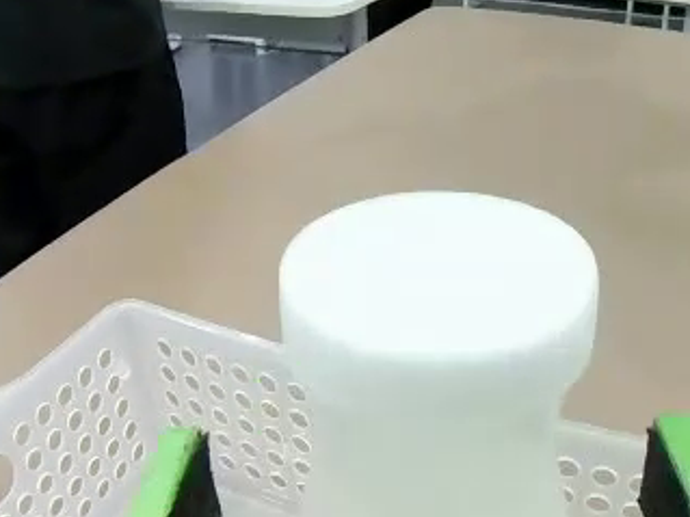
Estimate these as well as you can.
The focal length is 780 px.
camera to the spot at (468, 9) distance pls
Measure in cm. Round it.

101 centimetres

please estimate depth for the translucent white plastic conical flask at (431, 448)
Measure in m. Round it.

0.11 metres

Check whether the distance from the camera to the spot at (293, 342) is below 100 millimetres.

no

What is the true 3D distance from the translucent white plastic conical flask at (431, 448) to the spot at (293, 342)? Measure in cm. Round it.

3 centimetres

